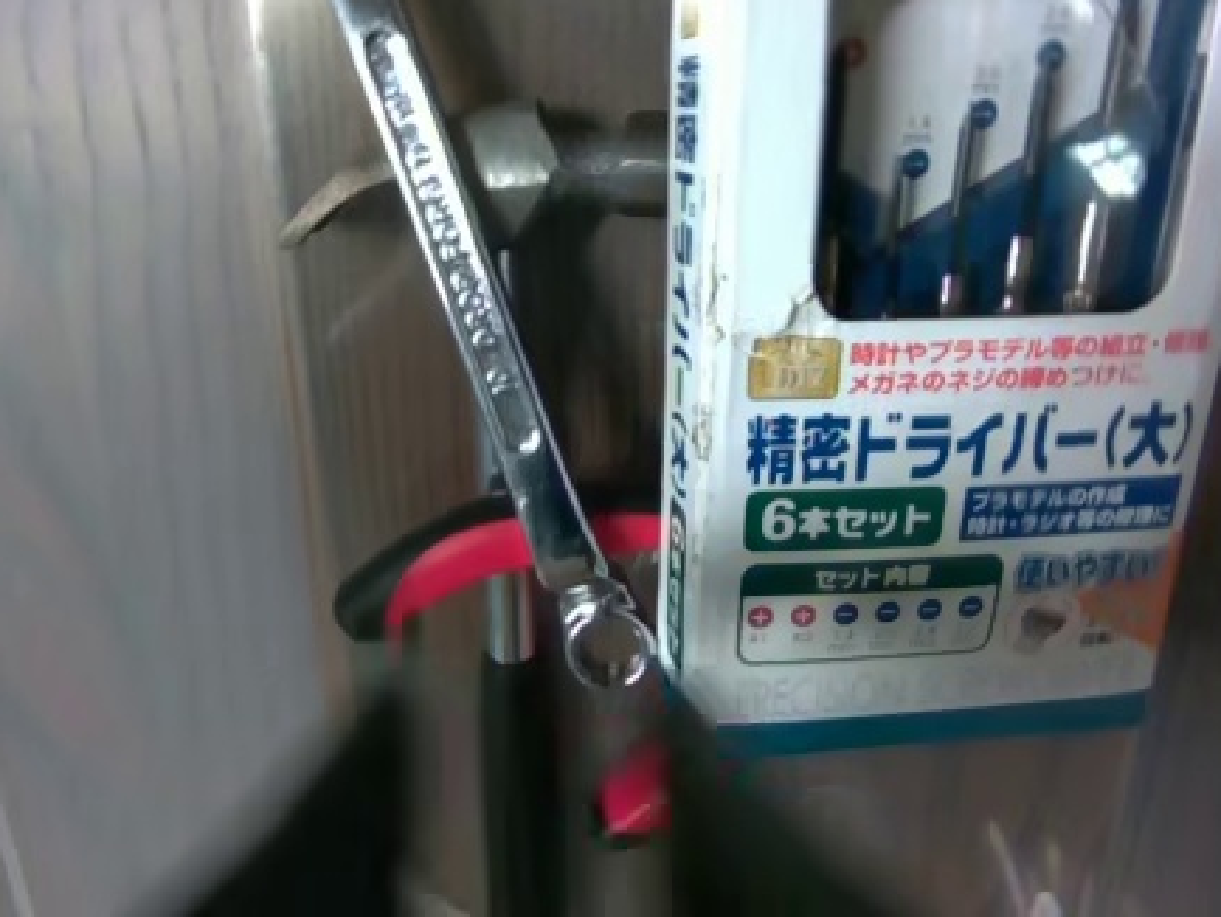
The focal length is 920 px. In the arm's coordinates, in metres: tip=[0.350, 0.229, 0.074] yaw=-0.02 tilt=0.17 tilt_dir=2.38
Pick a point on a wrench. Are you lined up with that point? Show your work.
Wrench: pixel (468, 271)
Spot straight below the gripper: (573, 512)
Gap right in the image ≈ -0.017 m
Gap up in the image ≈ 0.039 m
Image right, in the arm's axes = (cos(yaw), sin(yaw)) = (cos(-0.02), sin(-0.02)) = (1.000, -0.020)
Image up, in the arm's axes = (-sin(yaw), cos(yaw)) = (0.020, 1.000)
Move = gap right × image right + gap up × image up = -0.017 × (1.000, -0.020) + 0.039 × (0.020, 1.000) = (-0.016, 0.039) m
Goal = tip + move = (0.350, 0.229) + (-0.016, 0.039) = (0.334, 0.268) m
Distance to move = √((-0.016)² + 0.039²) = 0.042 m
Lined up (within 0.02 m)? 0.042 ≥ 0.02, so no
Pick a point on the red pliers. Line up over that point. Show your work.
Red pliers: pixel (440, 575)
Spot straight below the gripper: (573, 512)
Gap right in the image ≈ -0.023 m
Gap up in the image ≈ -0.013 m
Image right, in the arm's axes = (cos(yaw), sin(yaw)) = (cos(-0.02), sin(-0.02)) = (1.000, -0.020)
Image up, in the arm's axes = (-sin(yaw), cos(yaw)) = (0.020, 1.000)
Move = gap right × image right + gap up × image up = -0.023 × (1.000, -0.020) + (-0.013) × (0.020, 1.000) = (-0.023, -0.013) m
Goal = tip + move = (0.350, 0.229) + (-0.023, -0.013) = (0.327, 0.216) m
Distance to move = √((-0.023)² + (-0.013)²) = 0.026 m
Lined up before moving (within 0.02 m)? 0.026 ≥ 0.02, so no
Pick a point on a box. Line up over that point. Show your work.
Box: pixel (960, 327)
Spot straight below the gripper: (573, 512)
Gap right in the image ≈ 0.052 m
Gap up in the image ≈ 0.035 m
Image right, in the arm's axes = (cos(yaw), sin(yaw)) = (cos(-0.02), sin(-0.02)) = (1.000, -0.020)
Image up, in the arm's axes = (-sin(yaw), cos(yaw)) = (0.020, 1.000)
Move = gap right × image right + gap up × image up = 0.052 × (1.000, -0.020) + 0.035 × (0.020, 1.000) = (0.053, 0.034) m
Goal = tip + move = (0.350, 0.229) + (0.053, 0.034) = (0.403, 0.263) m
Distance to move = √(0.053² + 0.034²) = 0.063 m
Lined up before moving (within 0.02 m)? 0.063 ≥ 0.02, so no
